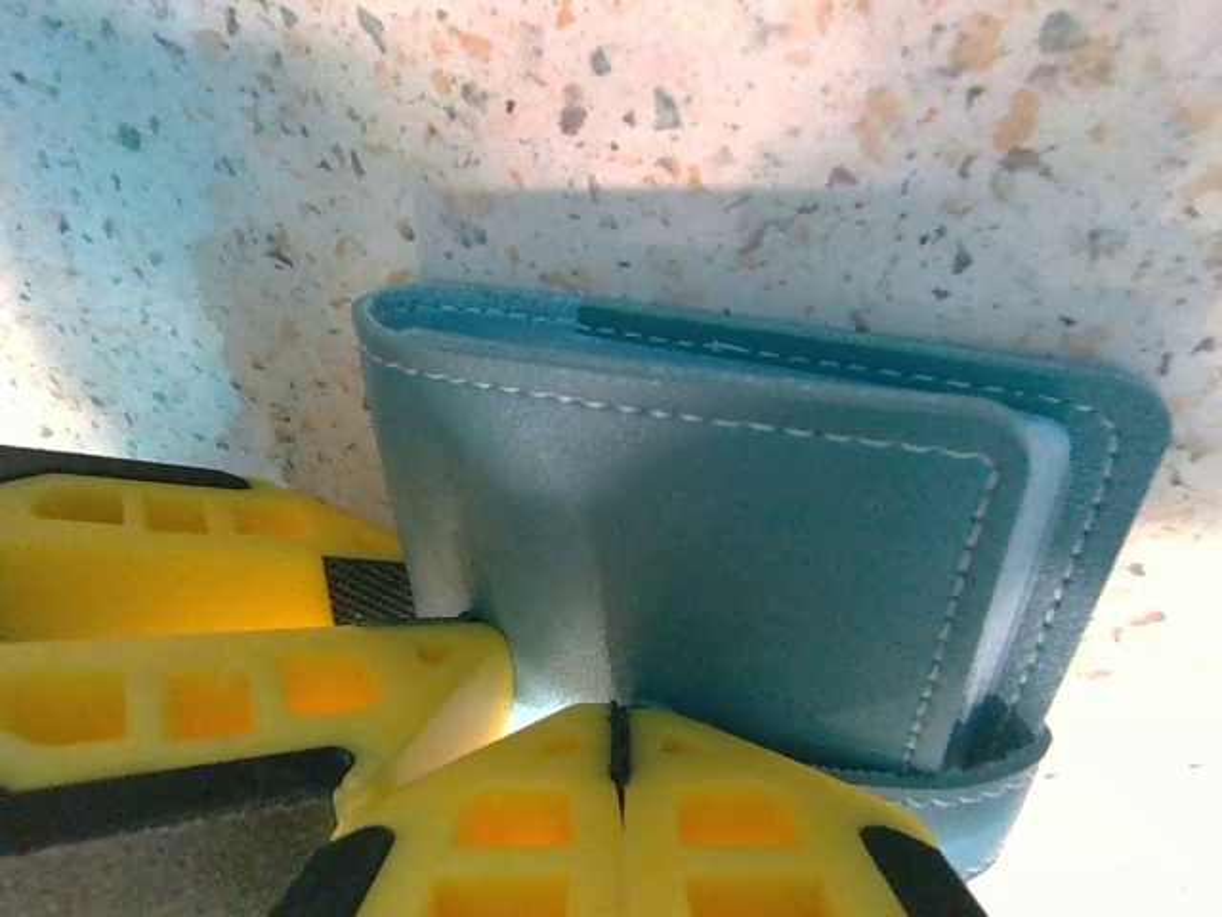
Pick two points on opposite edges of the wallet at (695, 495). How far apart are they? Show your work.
Physical span ≈ 8.0 cm
Edge pixels: (365, 374), (1079, 636)
Span in pixels = √((1079 − 365)² + (636 − 374)²) = 761 px
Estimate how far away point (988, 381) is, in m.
0.071
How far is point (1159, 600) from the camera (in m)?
0.079
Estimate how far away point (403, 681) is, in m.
0.081
